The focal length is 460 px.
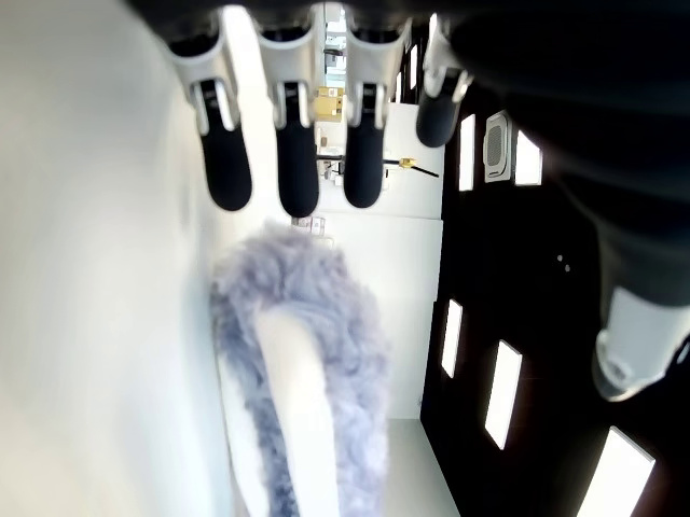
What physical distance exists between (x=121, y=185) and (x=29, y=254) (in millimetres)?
36

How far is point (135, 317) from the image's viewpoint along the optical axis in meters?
0.098

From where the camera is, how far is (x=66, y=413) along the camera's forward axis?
0.205 ft

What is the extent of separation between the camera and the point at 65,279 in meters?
0.065

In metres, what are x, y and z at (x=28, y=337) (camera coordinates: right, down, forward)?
(-0.047, 0.012, 0.053)

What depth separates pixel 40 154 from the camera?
5.4 cm

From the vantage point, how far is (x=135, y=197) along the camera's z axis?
0.312 feet

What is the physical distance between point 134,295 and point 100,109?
4.5 centimetres

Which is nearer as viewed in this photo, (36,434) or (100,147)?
(36,434)

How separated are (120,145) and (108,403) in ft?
0.178

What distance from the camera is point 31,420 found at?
51mm

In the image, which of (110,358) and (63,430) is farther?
(110,358)

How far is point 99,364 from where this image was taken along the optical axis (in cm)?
7.8

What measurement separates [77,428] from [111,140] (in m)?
0.056

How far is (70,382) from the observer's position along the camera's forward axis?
6.6 centimetres

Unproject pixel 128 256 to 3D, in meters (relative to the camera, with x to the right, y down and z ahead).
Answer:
(-0.048, -0.001, 0.093)
